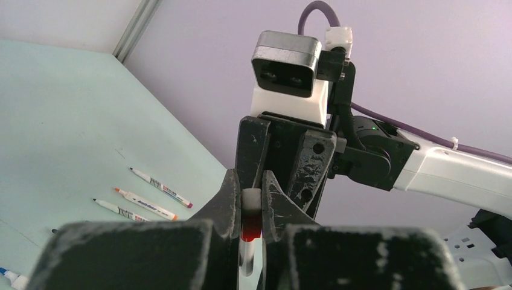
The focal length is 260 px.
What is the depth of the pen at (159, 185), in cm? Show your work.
Real size ≈ 13.4 cm
Edges: (130, 167), (191, 206)
Size in pixels = sqrt((191 - 130)^2 + (206 - 167)^2) = 72 px
Distance from the camera = focal length * real size / size in pixels = 260 * 13.4 / 72 = 48.4 cm
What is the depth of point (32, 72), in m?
0.476
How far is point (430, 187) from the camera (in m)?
0.275
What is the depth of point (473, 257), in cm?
32.1
